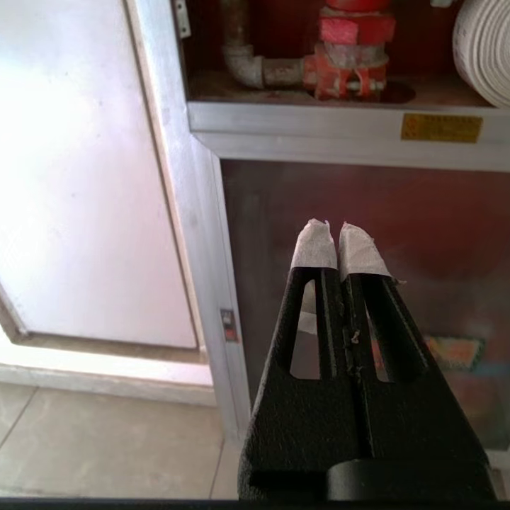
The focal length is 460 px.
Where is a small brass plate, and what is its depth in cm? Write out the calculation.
Position in the image: (442, 127)
Edges: (401, 126), (481, 130)
Size in pixels = √((481 - 401)² + (130 - 126)²) = 80 px
Physical size ≈ 9.5 cm
Distance = focal length · physical size / size in pixels = 460 · 9.5 / 80 = 54.6 cm
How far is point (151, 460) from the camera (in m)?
1.224
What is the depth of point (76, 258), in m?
1.089
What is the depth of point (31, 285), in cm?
117.1
